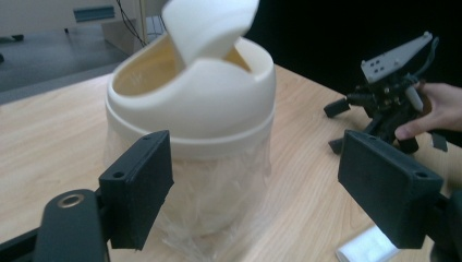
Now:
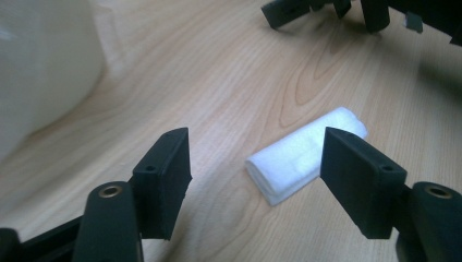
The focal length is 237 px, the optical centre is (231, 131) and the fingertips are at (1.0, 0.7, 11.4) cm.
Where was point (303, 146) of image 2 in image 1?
[370, 244]
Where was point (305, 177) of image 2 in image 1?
out of view
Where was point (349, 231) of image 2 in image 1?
out of view
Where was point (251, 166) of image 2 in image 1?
[341, 255]
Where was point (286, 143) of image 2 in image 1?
[359, 241]
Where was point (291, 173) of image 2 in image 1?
[365, 261]
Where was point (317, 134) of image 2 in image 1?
[377, 236]
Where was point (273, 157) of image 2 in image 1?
[353, 250]
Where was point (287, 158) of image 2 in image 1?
[361, 251]
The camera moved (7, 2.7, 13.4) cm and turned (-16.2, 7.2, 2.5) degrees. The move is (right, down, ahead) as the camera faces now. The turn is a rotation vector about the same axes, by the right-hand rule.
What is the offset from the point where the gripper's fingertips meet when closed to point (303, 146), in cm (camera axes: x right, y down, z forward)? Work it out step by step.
Same point in image 1: (370, 244)
Lens distortion: small, but the point shifts too little to triangulate reliably
Depth ≈ 14.9 cm
Right of the camera = (x - centre x) * depth / focal length = (303 - 231) * 14.9 / 237 = 4.5 cm
Down from the camera = (y - centre y) * depth / focal length = (146 - 131) * 14.9 / 237 = 0.9 cm
From the fingertips = (right, down, depth) - fingertips = (4.5, 0.9, 14.9) - (1.0, 0.7, 11.4) = (3.5, 0.2, 3.5) cm
Between the fingers? no
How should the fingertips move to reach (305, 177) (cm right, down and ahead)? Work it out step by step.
Same point in image 1: out of view, so can't triangulate
Depth ≈ 14.0 cm
Right of the camera = (x - centre x) * depth / focal length = (305 - 231) * 14.0 / 237 = 4.4 cm
Down from the camera = (y - centre y) * depth / focal length = (177 - 131) * 14.0 / 237 = 2.7 cm
From the fingertips = (right, down, depth) - fingertips = (4.4, 2.7, 14.0) - (1.0, 0.7, 11.4) = (3.4, 2.0, 2.6) cm
Between the fingers? no
